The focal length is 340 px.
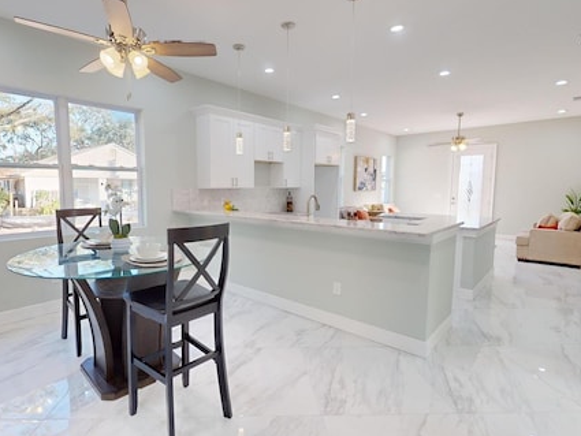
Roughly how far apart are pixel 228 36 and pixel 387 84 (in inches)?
100.0

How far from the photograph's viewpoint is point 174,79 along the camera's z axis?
2.39 meters

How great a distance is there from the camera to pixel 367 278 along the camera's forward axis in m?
2.94

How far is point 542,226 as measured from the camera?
6193 millimetres

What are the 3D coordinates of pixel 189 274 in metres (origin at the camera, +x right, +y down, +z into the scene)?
(-1.17, 0.64, 3.82)

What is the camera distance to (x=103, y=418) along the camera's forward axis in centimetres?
182

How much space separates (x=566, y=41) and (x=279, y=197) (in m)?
3.98

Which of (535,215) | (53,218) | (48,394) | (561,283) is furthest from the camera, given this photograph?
(535,215)

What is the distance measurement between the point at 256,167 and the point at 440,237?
3.41m

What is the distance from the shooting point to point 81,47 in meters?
3.25

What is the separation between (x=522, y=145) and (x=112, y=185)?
27.7 ft

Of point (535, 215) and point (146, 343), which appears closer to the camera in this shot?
point (146, 343)

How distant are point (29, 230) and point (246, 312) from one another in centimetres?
226

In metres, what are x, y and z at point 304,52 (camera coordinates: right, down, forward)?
(0.13, -1.78, 3.73)

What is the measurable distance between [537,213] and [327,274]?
276 inches

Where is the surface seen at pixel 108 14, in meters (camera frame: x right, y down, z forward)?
(-0.94, -1.05, 1.68)

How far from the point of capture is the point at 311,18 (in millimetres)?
2963

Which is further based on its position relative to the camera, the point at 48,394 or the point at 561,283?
the point at 561,283

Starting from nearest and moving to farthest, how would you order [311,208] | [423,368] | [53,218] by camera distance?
[423,368]
[53,218]
[311,208]

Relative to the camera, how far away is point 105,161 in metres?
3.59

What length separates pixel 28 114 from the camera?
9.84 ft

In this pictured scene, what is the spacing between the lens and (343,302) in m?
3.10

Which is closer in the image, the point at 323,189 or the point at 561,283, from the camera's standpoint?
the point at 561,283
